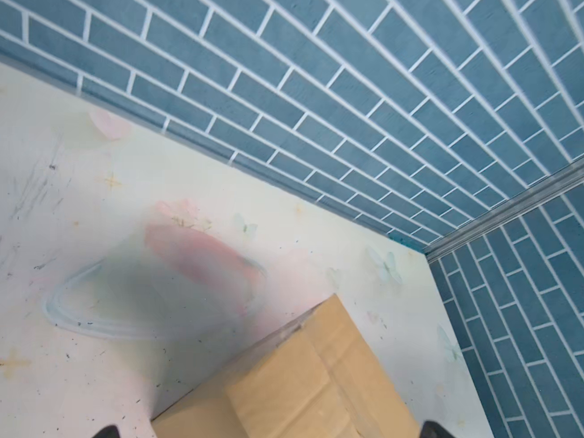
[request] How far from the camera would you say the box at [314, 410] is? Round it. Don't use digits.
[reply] Seven inches.
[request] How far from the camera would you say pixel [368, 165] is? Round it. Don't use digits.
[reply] Twenty-five inches.
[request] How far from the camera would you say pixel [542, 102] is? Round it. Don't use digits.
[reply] Twenty-three inches.
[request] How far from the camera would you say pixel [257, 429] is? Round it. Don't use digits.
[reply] Six inches.
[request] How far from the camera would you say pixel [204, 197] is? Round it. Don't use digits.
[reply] Eighteen inches.
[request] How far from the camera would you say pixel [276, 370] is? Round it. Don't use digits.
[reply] Seven inches.
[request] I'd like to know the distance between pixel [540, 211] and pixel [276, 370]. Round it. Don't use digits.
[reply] Thirty-three inches.
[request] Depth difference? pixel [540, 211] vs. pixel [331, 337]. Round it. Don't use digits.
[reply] Twenty-one inches.
